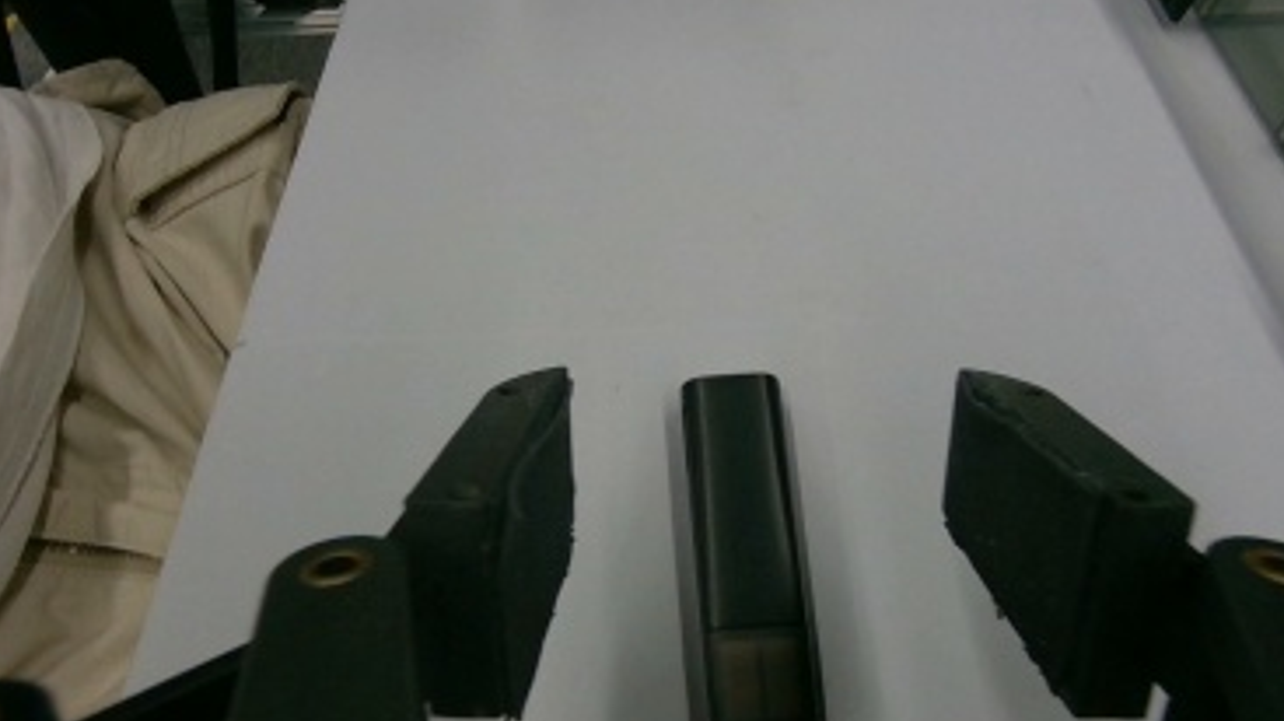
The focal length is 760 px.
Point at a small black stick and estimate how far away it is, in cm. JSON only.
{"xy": [750, 547], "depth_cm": 12.4}
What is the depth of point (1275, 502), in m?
0.137
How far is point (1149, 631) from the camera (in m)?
0.072
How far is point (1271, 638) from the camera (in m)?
0.057
